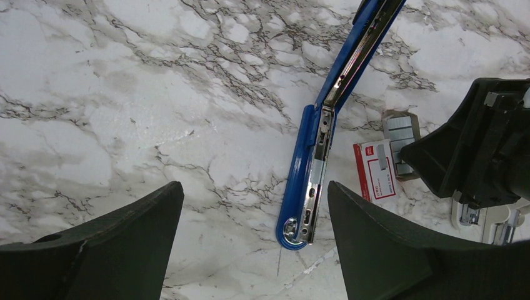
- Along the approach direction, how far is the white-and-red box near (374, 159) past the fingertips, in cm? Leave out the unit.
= 10.2
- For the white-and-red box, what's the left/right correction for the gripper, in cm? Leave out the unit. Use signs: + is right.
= 12.5
